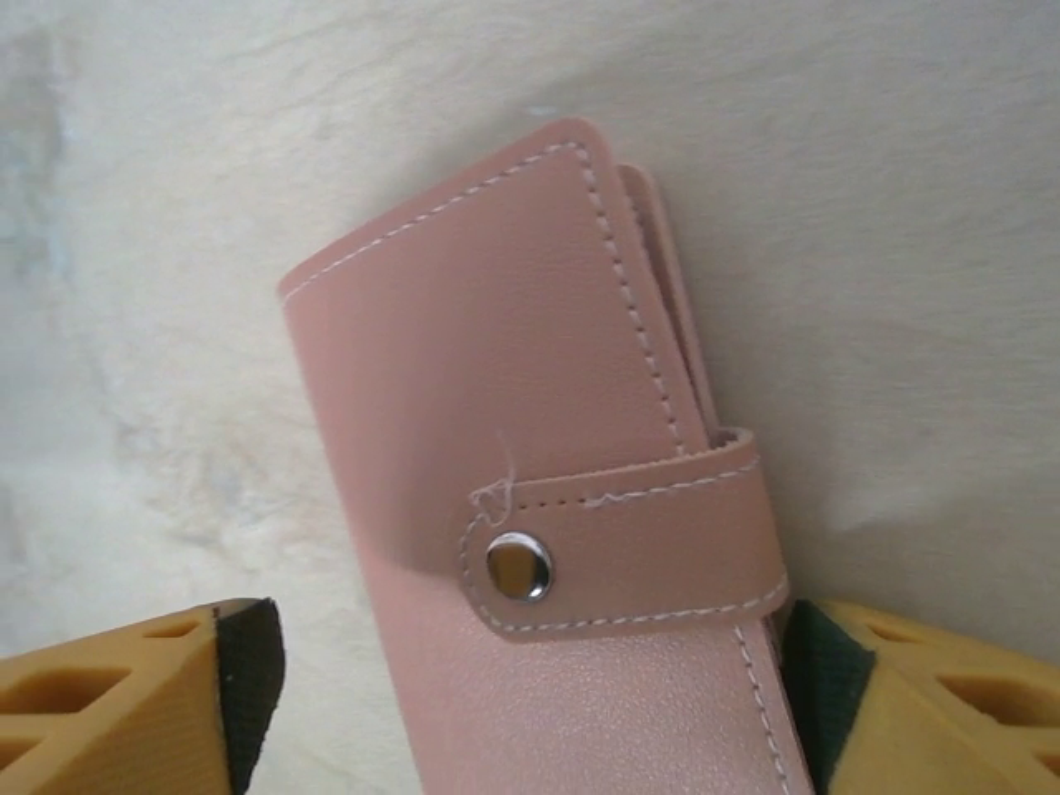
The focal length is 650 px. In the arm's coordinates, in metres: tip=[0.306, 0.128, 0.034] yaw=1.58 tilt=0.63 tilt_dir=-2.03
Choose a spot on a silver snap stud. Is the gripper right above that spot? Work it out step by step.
Silver snap stud: at (520, 567)
Where the gripper would land: (530, 628)
Gap right in the image ≈ 0.004 m
Gap up in the image ≈ 0.014 m
Image right, in the arm's axes = (cos(yaw), sin(yaw)) = (cos(1.58), sin(1.58)) = (-0.009, 1.000)
Image up, in the arm's axes = (-sin(yaw), cos(yaw)) = (-1.000, -0.009)
Move = gap right × image right + gap up × image up = 0.004 × (-0.009, 1.000) + 0.014 × (-1.000, -0.009) = (-0.014, 0.004) m
New position = tip + move = (0.306, 0.128) + (-0.014, 0.004) = (0.292, 0.132) m
Length of the move = √((-0.014)² + 0.004²) = 0.015 m
Lined up (within 0.02 m)? 0.015 < 0.02, so yes
